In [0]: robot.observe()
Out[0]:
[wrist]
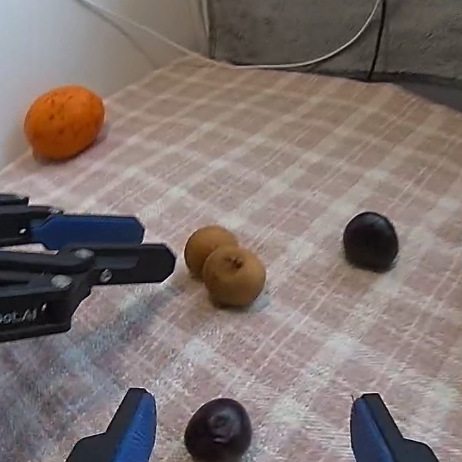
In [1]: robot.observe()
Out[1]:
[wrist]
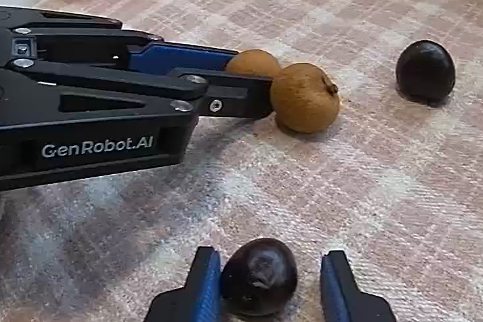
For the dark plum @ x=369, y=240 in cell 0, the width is one inch.
